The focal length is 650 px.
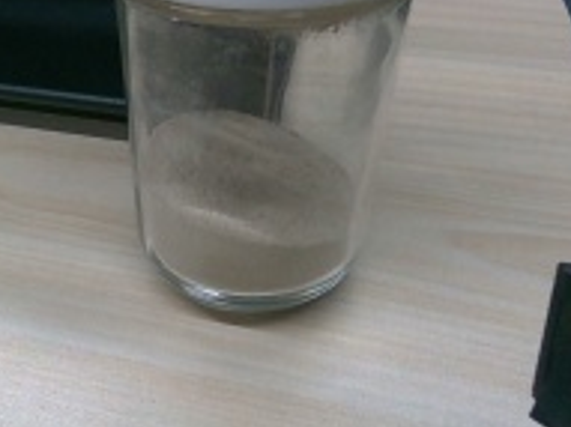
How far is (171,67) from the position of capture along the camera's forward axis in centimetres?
14.9

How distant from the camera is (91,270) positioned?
201 millimetres

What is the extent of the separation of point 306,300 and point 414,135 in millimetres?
113

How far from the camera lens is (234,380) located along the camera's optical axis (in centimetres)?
17.5

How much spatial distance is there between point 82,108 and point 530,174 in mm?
175

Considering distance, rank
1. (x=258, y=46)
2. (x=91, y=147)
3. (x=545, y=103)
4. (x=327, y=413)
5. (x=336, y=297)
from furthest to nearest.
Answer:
1. (x=545, y=103)
2. (x=91, y=147)
3. (x=336, y=297)
4. (x=327, y=413)
5. (x=258, y=46)

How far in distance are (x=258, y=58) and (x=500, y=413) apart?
110mm

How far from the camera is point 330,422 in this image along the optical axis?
16.9 centimetres

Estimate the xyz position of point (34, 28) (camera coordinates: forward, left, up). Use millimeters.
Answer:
(306, 123, 92)

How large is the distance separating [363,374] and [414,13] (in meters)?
0.256

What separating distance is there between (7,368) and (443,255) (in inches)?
5.56

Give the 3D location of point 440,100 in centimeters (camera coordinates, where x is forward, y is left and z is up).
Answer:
(30.4, -6.6, 5.0)

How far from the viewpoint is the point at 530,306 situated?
20.9 centimetres

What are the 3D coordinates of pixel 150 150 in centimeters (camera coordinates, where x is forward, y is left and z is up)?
(16.7, 3.5, 1.6)

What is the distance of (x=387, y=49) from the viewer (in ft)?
0.520

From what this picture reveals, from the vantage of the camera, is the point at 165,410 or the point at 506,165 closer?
the point at 165,410

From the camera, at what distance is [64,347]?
0.579ft

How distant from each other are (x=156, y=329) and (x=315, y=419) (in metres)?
0.051

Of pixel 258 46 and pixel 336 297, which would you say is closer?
pixel 258 46

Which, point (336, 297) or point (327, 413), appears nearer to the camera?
point (327, 413)

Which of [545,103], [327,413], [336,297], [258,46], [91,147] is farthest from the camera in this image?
[545,103]

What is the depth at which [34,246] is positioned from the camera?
0.207m

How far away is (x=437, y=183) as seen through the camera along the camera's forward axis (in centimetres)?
25.4
